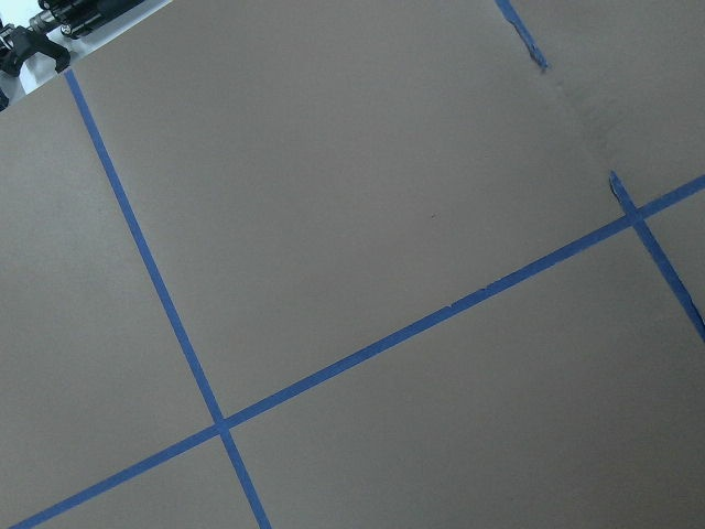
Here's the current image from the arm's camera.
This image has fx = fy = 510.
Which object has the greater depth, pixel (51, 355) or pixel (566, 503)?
pixel (51, 355)

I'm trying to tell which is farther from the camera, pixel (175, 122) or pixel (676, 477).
pixel (175, 122)

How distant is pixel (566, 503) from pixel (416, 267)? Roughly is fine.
~9 inches

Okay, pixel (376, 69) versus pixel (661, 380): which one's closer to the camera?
pixel (661, 380)

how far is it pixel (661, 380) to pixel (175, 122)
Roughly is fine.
~19 inches

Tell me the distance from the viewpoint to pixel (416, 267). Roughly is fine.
~18 inches

